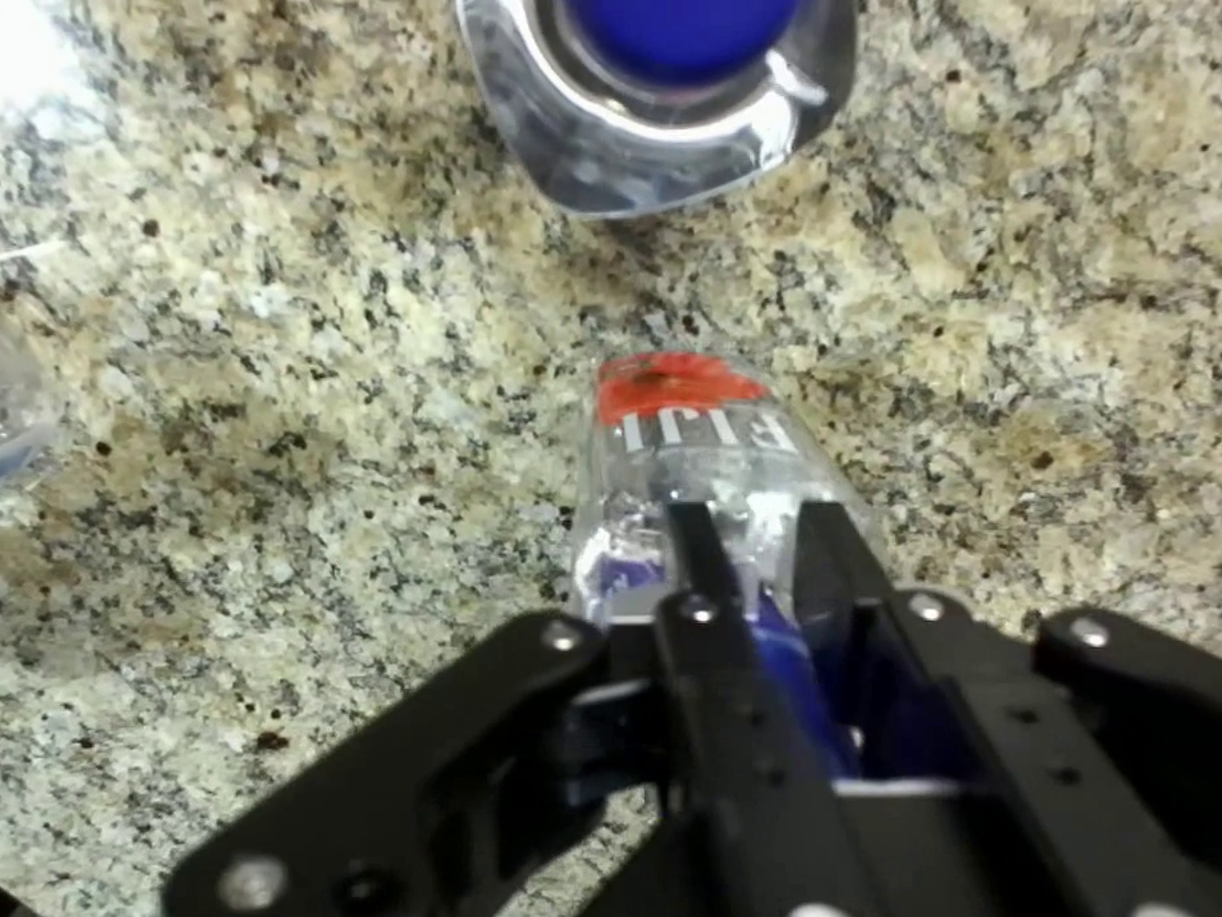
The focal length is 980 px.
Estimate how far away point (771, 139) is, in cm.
15.1
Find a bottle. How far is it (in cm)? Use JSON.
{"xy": [650, 88], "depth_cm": 12.9}
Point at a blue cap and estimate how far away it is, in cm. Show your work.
Pixel: (679, 42)
Edge pixels: (588, 42), (774, 42)
Size in the image = 774 - 588 = 186 px
True size ≈ 2.3 cm
Distance from the camera = focal length · true size / size in the image = 980 · 2.3 / 186 = 12.1 cm
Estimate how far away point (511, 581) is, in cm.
33.8
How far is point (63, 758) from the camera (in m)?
0.363
